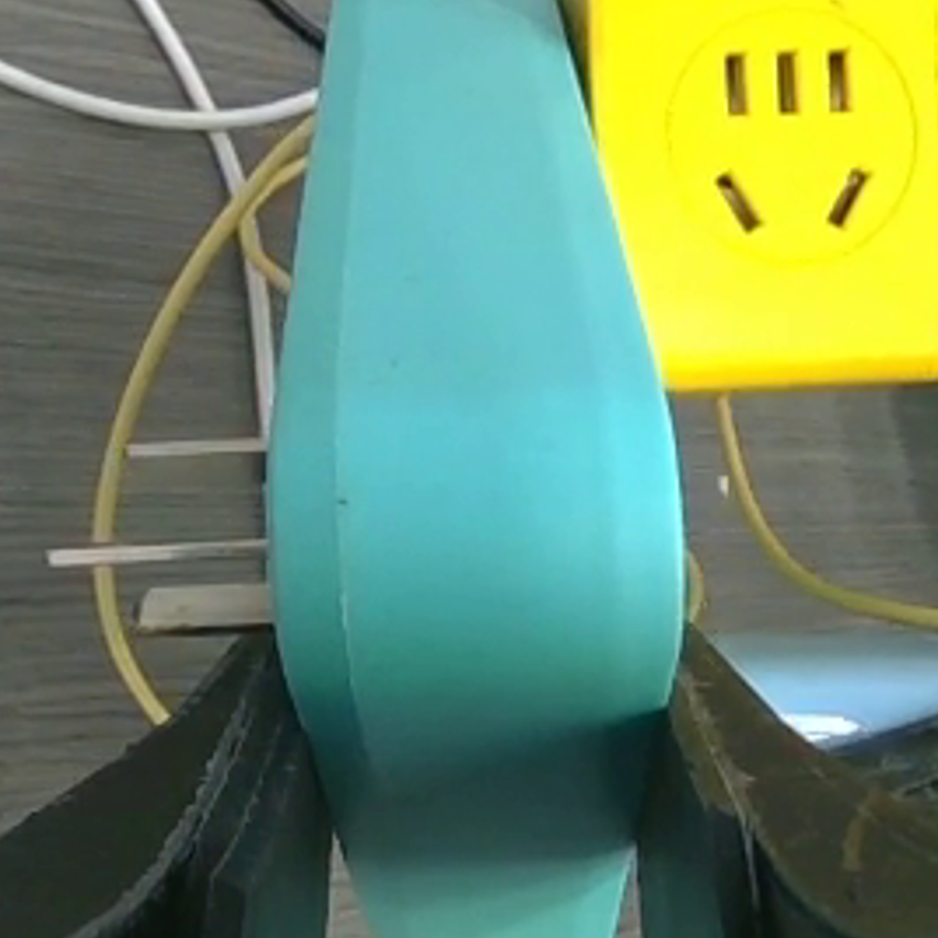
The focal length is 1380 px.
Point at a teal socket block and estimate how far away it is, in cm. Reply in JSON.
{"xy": [474, 460], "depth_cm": 10.9}
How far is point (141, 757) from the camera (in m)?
0.104
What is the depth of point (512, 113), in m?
0.149
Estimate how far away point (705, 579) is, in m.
0.359
